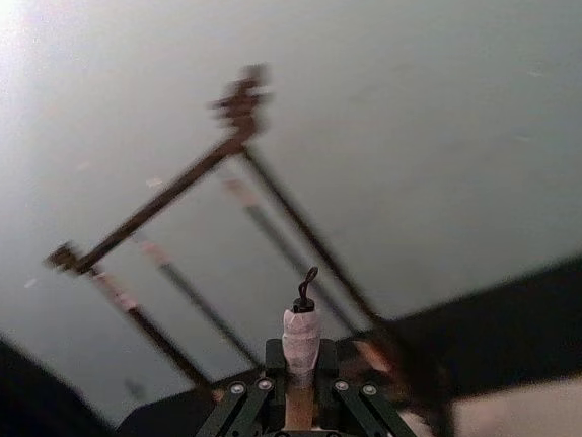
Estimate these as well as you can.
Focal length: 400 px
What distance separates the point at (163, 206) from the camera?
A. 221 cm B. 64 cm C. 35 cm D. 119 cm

C

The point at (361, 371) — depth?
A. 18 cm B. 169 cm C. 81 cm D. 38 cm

D

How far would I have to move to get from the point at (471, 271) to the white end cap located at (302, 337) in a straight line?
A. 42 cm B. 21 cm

A

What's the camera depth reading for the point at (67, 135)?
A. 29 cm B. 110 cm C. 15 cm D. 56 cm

D

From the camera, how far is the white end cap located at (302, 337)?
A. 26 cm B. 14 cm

B

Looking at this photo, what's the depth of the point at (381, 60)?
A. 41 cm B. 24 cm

A

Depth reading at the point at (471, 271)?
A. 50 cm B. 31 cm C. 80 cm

A

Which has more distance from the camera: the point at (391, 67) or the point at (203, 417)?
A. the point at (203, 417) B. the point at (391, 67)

A

